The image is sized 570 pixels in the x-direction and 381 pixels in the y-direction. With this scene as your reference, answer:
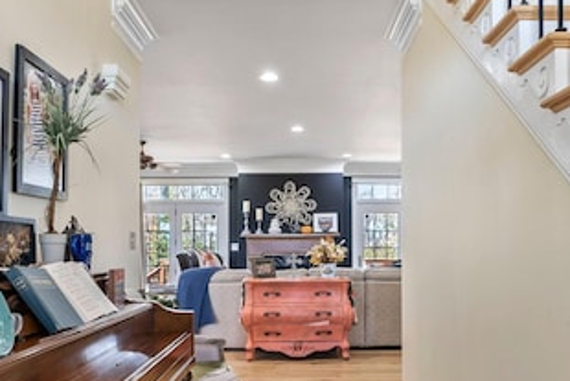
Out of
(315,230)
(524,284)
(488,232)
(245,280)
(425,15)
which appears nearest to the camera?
(524,284)

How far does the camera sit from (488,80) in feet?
6.68

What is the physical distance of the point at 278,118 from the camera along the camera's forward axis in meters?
6.46

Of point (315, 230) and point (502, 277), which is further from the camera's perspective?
point (315, 230)

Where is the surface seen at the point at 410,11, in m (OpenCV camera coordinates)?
(0.70, -0.97, 3.18)

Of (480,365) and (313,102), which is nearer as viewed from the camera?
(480,365)

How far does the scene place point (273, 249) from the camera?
9.61 m

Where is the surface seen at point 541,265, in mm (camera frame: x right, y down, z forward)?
(760, 226, 1629)

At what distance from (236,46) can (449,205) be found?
216 cm

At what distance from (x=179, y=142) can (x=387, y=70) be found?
4.02m

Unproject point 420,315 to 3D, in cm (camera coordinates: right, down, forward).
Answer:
(77, 71, 311)

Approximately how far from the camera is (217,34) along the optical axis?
382cm

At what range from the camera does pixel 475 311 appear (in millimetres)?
2182

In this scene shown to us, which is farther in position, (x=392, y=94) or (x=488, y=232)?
(x=392, y=94)

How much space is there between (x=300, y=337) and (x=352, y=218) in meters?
5.12

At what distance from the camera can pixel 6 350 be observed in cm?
116

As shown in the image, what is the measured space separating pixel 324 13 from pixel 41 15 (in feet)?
5.78

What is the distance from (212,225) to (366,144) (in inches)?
142

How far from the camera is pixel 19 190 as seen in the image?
1.98m

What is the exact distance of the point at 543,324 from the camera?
5.27ft

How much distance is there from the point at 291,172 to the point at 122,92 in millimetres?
7033

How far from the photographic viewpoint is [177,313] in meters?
2.27

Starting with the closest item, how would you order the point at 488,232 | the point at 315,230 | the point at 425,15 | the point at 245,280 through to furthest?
the point at 488,232 < the point at 425,15 < the point at 245,280 < the point at 315,230
